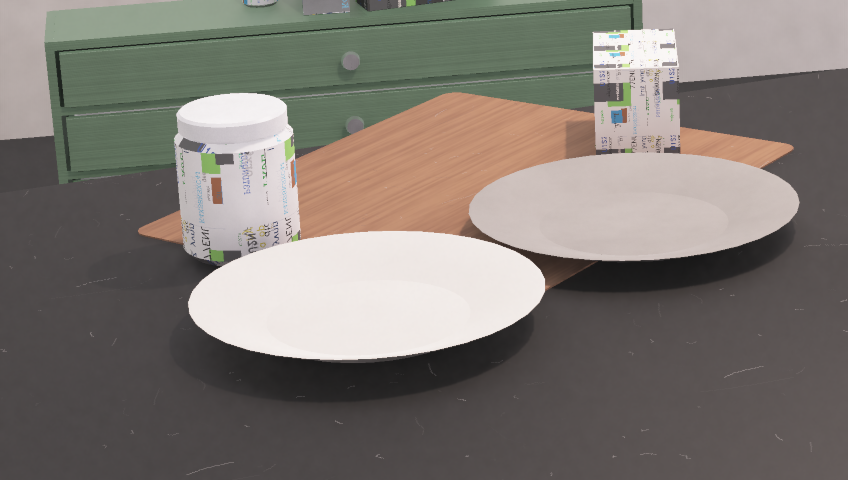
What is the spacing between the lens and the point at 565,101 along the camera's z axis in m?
3.808

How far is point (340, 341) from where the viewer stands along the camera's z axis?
1659 mm

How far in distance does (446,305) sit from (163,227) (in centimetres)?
28.7

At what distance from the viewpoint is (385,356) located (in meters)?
1.584

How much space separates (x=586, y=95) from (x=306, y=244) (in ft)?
6.748

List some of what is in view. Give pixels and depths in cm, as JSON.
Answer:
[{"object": "box", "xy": [636, 91], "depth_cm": 197.1}]

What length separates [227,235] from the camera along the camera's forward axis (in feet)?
5.903

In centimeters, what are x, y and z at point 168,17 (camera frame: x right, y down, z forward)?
(-37.6, -32.8, 379.8)

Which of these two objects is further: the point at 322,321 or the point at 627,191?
the point at 627,191

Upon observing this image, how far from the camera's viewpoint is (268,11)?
12.466ft

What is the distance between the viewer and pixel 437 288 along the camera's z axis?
174.0cm

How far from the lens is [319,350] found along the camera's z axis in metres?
1.646

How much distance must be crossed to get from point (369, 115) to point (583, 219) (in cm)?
194.0

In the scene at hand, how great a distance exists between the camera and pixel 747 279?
1740mm

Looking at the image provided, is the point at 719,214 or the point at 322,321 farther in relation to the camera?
the point at 719,214

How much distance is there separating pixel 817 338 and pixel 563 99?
7.181 feet

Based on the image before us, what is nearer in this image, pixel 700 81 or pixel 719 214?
pixel 719 214

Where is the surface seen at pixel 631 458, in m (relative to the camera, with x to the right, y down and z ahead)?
(0.119, 0.125, 1.480)
